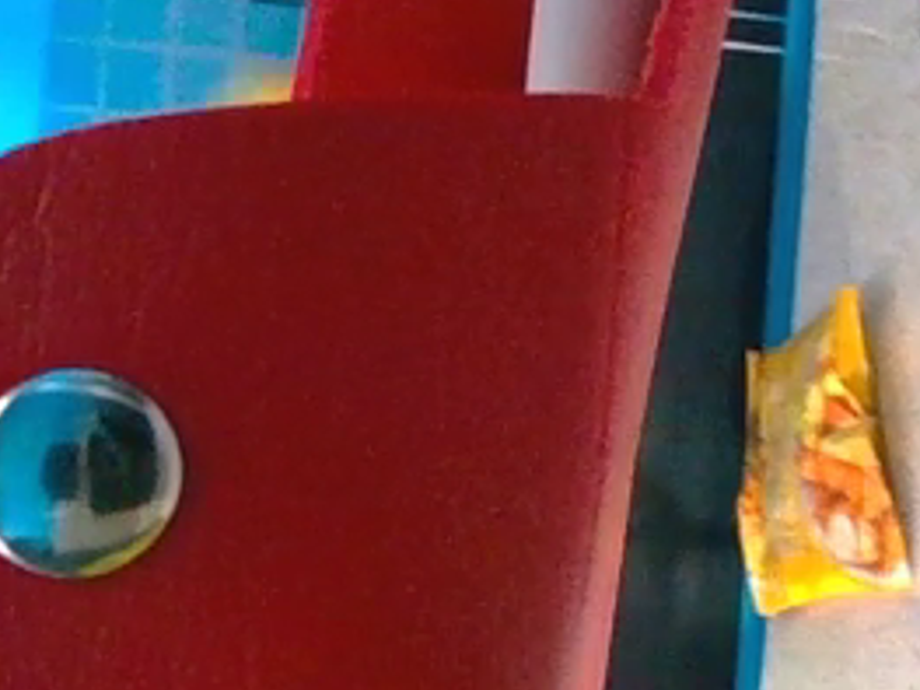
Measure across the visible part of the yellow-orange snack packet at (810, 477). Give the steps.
Actual size ≈ 11.9 cm
Endpoints: (785, 346), (834, 597)
Apparent size = sqrt((834 - 785)^2 + (597 - 346)^2) = 256 px
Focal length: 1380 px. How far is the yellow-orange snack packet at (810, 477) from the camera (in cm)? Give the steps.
Distance from the camera = focal length * actual size / apparent size = 1380 * 11.9 / 256 = 64.1 cm
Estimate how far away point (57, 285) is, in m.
0.067
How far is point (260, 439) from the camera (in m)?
0.067
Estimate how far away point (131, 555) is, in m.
0.066
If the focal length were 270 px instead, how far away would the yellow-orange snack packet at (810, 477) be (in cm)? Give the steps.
Distance from the camera = focal length * actual size / apparent size = 270 * 11.9 / 256 = 12.6 cm
